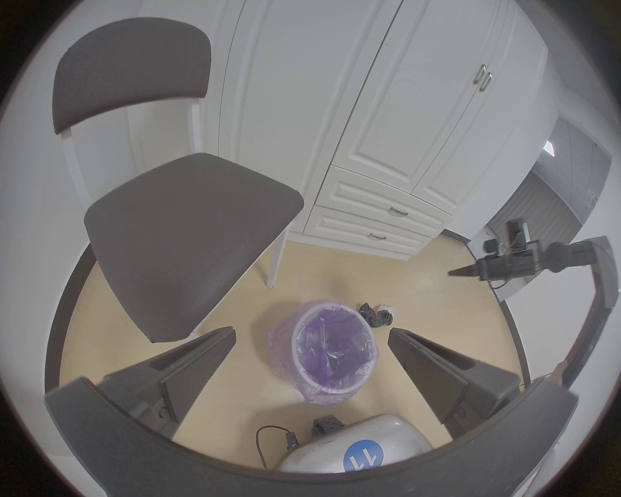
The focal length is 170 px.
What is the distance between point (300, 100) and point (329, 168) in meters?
0.25

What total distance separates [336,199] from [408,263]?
2.560 feet

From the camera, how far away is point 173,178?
0.29m

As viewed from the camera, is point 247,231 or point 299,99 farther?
point 299,99

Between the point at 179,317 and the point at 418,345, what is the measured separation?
21.7 cm

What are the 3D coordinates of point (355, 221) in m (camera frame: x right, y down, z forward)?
(0.217, -0.136, 0.782)

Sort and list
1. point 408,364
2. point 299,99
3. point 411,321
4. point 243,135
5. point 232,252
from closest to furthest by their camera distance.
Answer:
point 408,364
point 232,252
point 299,99
point 243,135
point 411,321

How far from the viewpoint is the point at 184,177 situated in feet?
0.98

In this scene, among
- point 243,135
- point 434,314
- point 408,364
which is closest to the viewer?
point 408,364

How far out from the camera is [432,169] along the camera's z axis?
572 millimetres

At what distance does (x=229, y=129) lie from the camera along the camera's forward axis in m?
0.44

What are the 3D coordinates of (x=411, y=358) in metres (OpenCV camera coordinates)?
(0.049, 0.053, 0.065)

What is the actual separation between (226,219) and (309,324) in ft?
1.04

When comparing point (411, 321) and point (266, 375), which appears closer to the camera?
point (266, 375)

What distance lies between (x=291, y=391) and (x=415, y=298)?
0.84m

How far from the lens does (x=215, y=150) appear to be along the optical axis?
1.584 ft

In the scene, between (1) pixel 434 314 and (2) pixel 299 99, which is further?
(1) pixel 434 314

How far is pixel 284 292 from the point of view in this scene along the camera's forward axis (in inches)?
26.94

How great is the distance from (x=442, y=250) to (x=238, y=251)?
190.5 cm

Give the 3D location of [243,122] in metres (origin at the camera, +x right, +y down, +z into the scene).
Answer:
(-0.212, -0.401, 0.430)

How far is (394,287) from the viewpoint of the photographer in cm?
90.3

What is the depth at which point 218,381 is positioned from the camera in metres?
0.40

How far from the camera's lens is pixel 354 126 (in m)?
0.46
